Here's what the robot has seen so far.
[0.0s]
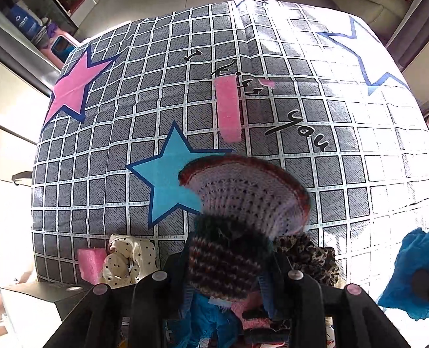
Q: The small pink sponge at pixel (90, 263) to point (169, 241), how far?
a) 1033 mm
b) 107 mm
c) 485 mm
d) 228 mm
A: b) 107 mm
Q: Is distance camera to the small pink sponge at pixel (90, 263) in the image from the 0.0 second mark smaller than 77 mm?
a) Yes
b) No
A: b) No
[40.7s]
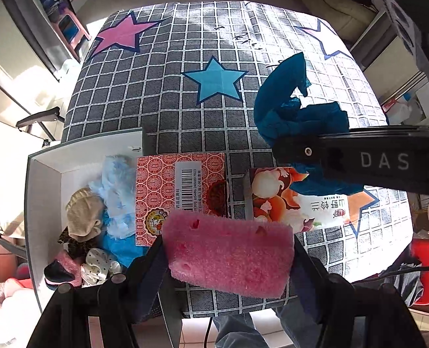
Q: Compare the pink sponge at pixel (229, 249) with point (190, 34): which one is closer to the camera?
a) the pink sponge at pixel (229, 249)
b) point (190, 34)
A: a) the pink sponge at pixel (229, 249)
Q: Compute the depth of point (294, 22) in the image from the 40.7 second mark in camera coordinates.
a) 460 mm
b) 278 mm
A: a) 460 mm
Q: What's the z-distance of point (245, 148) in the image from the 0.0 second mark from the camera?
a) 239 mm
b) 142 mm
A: a) 239 mm
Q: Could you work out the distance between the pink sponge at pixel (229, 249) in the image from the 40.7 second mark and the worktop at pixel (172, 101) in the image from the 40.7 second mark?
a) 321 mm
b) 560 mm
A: a) 321 mm
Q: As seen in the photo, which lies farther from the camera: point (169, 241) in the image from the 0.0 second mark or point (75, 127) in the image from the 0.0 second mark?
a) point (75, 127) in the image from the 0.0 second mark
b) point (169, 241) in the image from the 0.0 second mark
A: a) point (75, 127) in the image from the 0.0 second mark
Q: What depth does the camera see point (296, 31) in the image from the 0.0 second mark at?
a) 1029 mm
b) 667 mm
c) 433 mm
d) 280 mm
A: d) 280 mm
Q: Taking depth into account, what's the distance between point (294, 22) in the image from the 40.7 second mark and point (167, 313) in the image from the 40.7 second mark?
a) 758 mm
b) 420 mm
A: a) 758 mm
